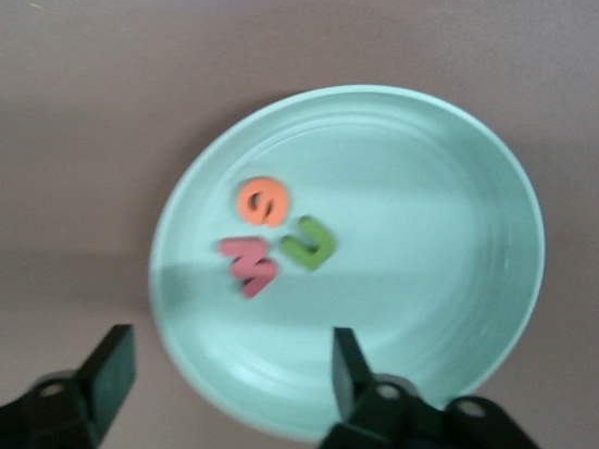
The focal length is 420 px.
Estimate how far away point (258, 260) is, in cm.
22.7
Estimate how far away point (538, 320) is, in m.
0.255
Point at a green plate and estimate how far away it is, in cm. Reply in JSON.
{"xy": [435, 254], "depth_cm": 23.3}
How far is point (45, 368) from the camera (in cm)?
25.5
